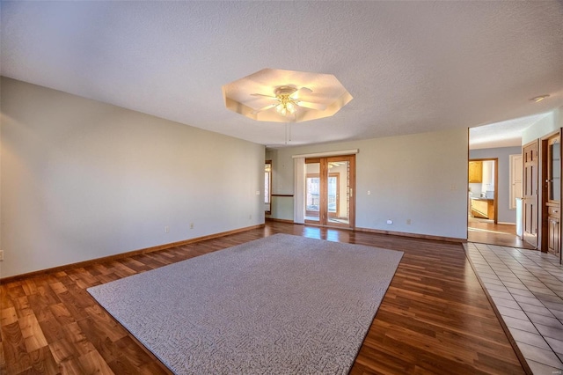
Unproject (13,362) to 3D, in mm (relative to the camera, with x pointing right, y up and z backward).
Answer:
(-1743, -1137, -1398)

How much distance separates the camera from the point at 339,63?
2217 mm

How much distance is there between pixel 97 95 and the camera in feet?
9.96

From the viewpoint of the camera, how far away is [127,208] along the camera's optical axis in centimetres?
359

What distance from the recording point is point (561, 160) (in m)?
3.29

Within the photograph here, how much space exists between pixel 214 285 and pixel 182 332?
807 mm

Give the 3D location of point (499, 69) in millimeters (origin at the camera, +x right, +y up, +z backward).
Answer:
(2308, 1245, -2277)

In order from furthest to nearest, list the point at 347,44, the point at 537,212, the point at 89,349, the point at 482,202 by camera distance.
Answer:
the point at 482,202 → the point at 537,212 → the point at 347,44 → the point at 89,349

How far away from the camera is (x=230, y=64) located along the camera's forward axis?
225 centimetres

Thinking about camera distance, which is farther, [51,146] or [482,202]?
[482,202]

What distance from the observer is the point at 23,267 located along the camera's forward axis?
267 centimetres

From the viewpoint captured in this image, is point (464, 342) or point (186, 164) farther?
point (186, 164)

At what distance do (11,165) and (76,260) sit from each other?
1.43 metres

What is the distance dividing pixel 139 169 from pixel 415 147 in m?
5.89

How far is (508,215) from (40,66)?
10.8 metres

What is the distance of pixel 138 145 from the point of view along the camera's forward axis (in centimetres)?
372

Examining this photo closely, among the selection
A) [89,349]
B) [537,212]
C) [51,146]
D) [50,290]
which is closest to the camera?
[89,349]

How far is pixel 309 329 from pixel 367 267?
5.58 ft

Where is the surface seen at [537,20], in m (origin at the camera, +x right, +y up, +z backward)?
(1.94, 1.26, -1.63)

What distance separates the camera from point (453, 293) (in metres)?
2.35

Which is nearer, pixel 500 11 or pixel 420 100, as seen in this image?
pixel 500 11

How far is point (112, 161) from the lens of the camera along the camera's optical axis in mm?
3412

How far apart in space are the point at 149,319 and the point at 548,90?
17.0ft
